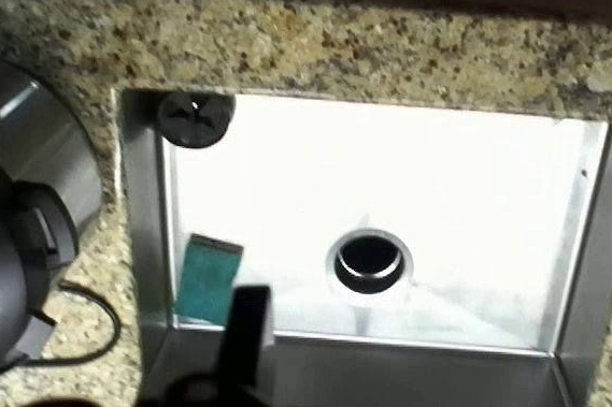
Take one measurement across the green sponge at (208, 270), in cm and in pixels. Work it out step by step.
True size: about 10.7 cm
Opposite edges: (198, 319), (216, 239)
Apparent size = sqrt((216 - 198)^2 + (319 - 239)^2) = 82 px
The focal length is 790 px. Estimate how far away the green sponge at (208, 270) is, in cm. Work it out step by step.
Distance from the camera = focal length * true size / apparent size = 790 * 10.7 / 82 = 103.1 cm
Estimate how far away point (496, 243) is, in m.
0.97
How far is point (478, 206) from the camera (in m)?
0.95
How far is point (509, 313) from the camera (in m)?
1.02
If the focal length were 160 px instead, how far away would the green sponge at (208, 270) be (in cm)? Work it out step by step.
Distance from the camera = focal length * true size / apparent size = 160 * 10.7 / 82 = 20.9 cm
